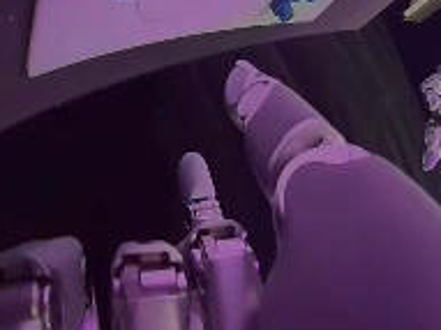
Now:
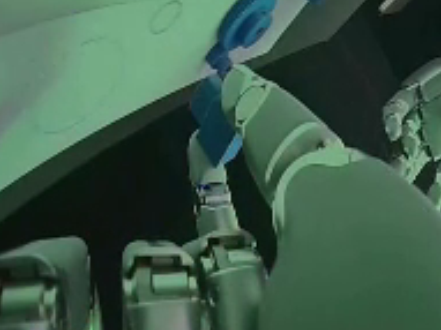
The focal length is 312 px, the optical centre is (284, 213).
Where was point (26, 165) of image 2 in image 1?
[112, 44]
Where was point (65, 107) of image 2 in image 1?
out of view
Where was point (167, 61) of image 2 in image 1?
out of view
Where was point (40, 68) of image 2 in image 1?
out of view
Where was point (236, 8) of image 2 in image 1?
out of view
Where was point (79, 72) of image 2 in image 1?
out of view
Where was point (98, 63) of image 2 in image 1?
out of view
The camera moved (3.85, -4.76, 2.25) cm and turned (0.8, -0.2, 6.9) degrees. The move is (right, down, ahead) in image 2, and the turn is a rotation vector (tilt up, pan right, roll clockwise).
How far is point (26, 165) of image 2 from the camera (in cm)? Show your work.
Same point in image 1: (112, 44)
Lens distortion: too large to triangulate
Estimated depth ≈ 15.3 cm
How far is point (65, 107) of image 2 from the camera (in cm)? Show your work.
Same point in image 1: out of view, so can't triangulate
Estimated depth ≈ 15.0 cm
